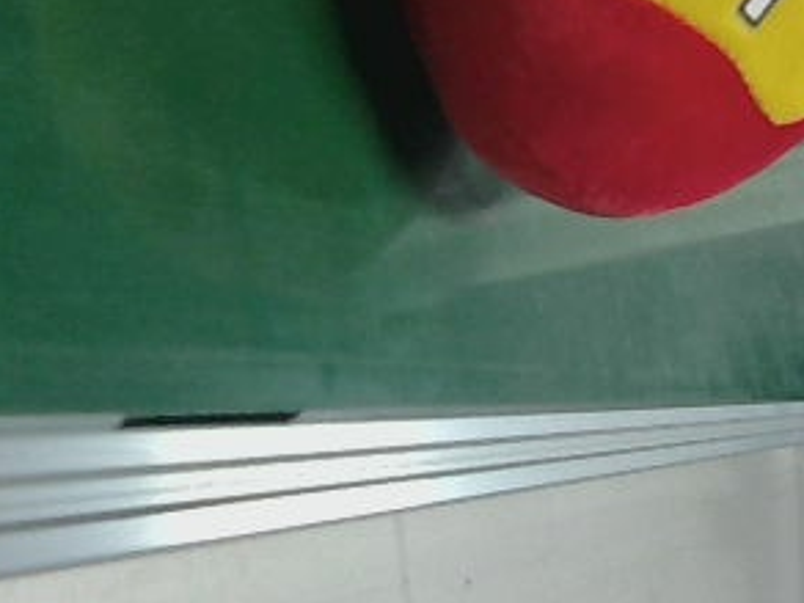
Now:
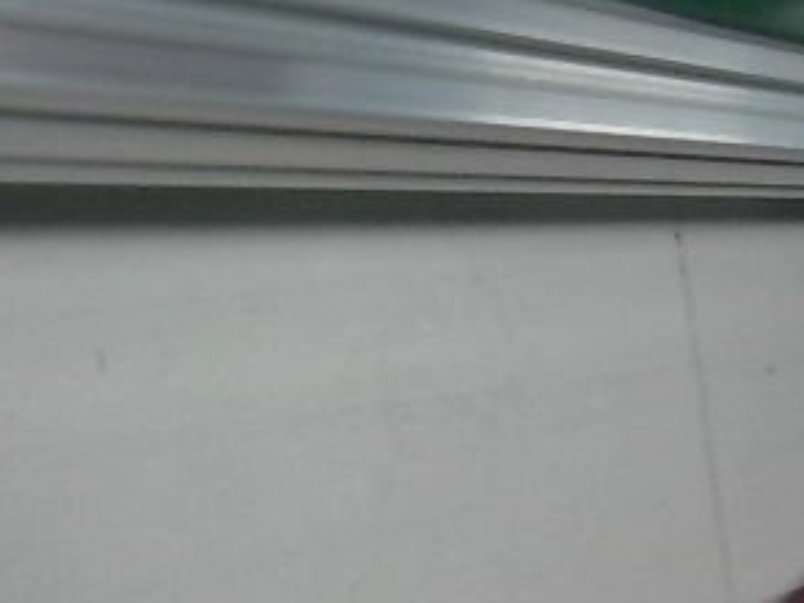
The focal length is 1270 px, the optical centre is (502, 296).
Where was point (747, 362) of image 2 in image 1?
[447, 576]
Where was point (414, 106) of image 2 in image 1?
[258, 523]
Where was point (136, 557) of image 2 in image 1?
out of view
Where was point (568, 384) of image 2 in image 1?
out of view
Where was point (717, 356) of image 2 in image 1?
[421, 573]
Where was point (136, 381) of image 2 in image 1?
out of view
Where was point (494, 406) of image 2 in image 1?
out of view
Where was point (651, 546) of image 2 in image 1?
out of view
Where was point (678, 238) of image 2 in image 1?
hidden
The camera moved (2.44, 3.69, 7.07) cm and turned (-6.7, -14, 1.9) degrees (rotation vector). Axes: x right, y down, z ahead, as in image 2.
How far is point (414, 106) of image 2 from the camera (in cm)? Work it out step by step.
Match in image 1: (258, 523)
Lens distortion: small
With the camera's turn undone = (258, 523) rotated by (6.7, 14, -1.9) degrees = (578, 372)
Disparity in y = 372 - 106 = 266 px
Pixels from centre = 372 - 296 = 76 px
Depth = (focal length · move down - pixels from centre · move ahead) / disparity = (1270 · 3.69 - 76 · 7.07) / 266 = (4686.3 - 537.32) / 266 = 4148.98 / 266 = 15.6 cm
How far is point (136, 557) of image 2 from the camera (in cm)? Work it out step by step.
Match in image 1: out of view, so can't triangulate
Depth ≈ 34.2 cm
